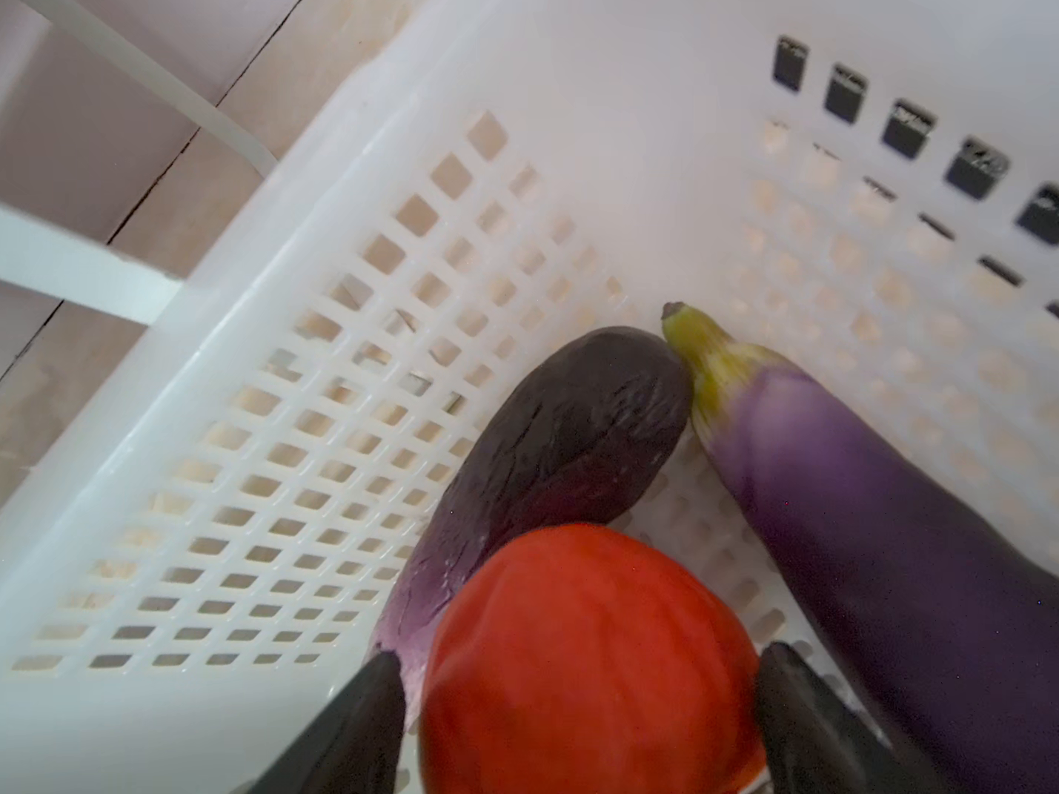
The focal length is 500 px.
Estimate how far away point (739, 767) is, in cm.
8.2
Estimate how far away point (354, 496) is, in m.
0.139
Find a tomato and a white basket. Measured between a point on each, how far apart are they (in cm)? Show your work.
Tomato: at (591, 675), depth ≈ 7.8 cm
White basket: at (571, 162), depth ≈ 11.0 cm
Offset across the image ≈ 8.9 cm
Depth offset = 11.0 - 7.8 = 3.2 cm
Straight-line distance = sqrt(offset across the image^2 + depth offset^2) = sqrt(8.9^2 + 3.2^2) = 9.5 cm
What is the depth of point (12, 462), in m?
0.312
